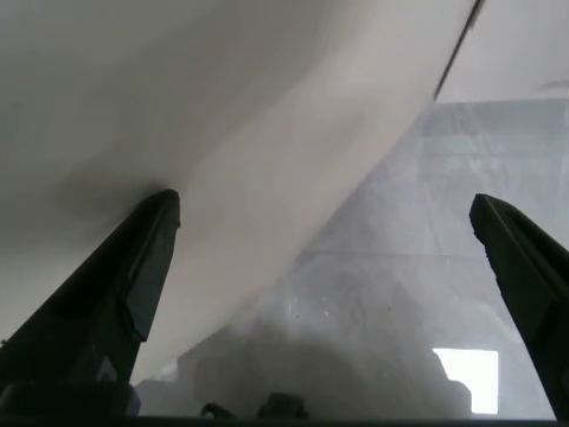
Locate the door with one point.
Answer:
(159,107)

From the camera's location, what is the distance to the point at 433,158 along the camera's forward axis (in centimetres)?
64.4

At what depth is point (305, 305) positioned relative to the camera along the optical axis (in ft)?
2.279

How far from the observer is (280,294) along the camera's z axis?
2.322 feet

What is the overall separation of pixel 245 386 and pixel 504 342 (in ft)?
1.504

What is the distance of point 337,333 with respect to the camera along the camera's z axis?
67.7cm

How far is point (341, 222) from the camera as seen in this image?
684mm

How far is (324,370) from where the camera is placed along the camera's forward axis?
26.77 inches

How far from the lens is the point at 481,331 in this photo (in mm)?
618

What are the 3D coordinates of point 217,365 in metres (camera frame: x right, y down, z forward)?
(-0.127, 0.290, 0.730)

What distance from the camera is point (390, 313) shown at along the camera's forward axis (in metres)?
0.656

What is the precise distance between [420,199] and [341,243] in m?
0.155

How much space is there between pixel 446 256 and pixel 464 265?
0.031 metres

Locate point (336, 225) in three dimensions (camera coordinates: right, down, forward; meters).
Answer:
(0.093, 0.023, 0.691)

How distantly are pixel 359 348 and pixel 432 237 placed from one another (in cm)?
23.0
